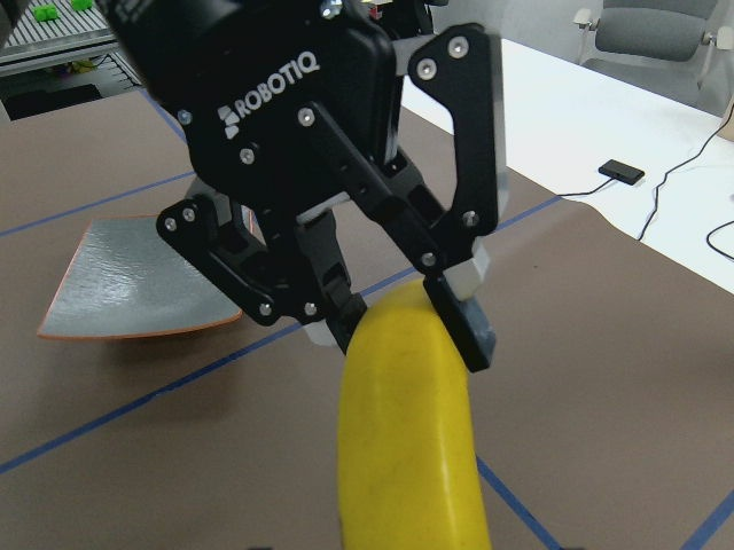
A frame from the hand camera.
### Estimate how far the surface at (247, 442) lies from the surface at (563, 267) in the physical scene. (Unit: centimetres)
43.7

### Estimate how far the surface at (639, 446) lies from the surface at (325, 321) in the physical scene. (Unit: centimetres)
40.3

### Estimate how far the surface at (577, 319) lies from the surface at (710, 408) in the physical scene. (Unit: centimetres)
15.4

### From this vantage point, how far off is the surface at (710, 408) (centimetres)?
51.3

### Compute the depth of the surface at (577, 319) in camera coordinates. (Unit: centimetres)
60.6

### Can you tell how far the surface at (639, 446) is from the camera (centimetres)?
48.6

